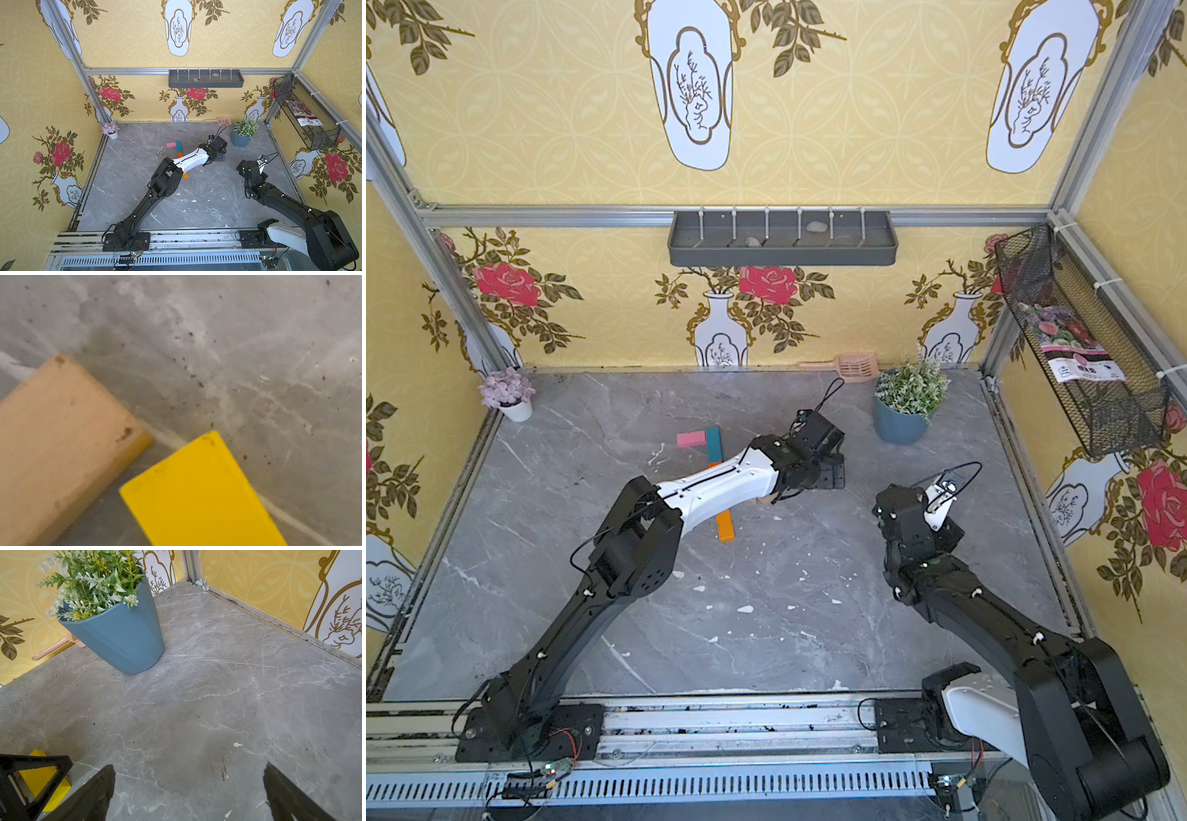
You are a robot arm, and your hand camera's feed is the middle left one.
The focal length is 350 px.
closest to cam between pixel column 39, row 513 and pixel column 94, row 364?
Answer:
pixel column 39, row 513
Give me the direct distance from pixel column 39, row 513 to pixel column 274, row 329.
Answer:
0.085 m
Range to pixel column 307, row 493?
Answer:
0.108 m
how far away is pixel column 177, row 397 from the camera in this shot
Answer:
0.121 m
Let me know the depth of pixel column 310, row 340.
Answer:
0.119 m
Along the viewing direction, how far away is pixel column 274, row 329?
Answer:
0.121 m
Distance of pixel column 258, row 486 from the lens?
Answer:
0.111 m
I want to know how far pixel column 310, row 340 is from pixel column 94, row 364.
Answer:
0.069 m
